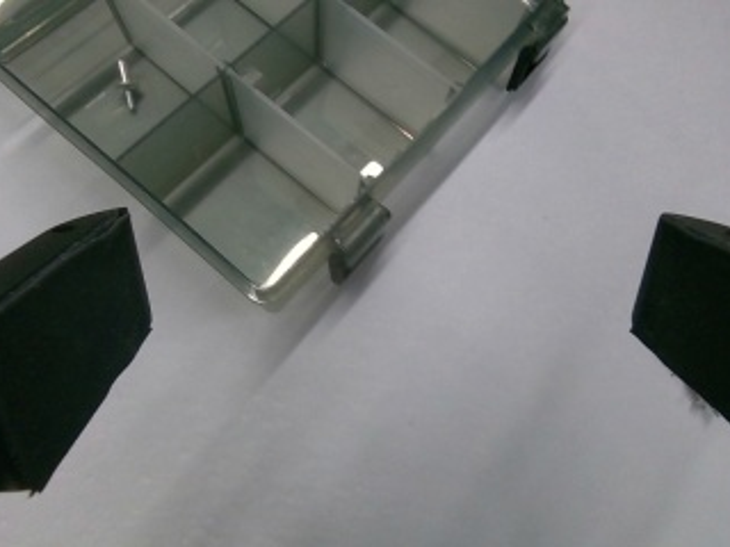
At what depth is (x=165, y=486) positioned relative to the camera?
165 millimetres

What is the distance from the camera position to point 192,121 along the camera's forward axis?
0.559 ft

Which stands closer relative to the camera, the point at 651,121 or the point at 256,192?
the point at 256,192

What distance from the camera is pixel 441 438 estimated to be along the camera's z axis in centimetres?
17.9

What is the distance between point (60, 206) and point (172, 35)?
7.7 centimetres

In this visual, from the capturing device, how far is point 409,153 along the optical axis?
6.49 inches

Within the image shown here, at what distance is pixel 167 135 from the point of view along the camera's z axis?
0.539ft

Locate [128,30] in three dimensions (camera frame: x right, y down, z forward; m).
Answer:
(-0.096, -0.099, 0.199)

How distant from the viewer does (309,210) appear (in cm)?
19.7

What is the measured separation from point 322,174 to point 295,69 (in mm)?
58

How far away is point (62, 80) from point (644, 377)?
262 mm

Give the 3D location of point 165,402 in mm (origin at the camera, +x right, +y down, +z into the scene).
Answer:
(-70, 45, 172)

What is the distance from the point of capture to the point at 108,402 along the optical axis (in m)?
0.170

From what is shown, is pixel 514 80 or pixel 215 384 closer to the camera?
pixel 215 384

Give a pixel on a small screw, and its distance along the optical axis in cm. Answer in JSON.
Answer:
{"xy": [124, 85], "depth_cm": 20.1}

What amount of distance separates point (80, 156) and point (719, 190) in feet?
0.896

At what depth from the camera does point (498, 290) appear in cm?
19.6

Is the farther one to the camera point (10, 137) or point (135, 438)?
point (10, 137)
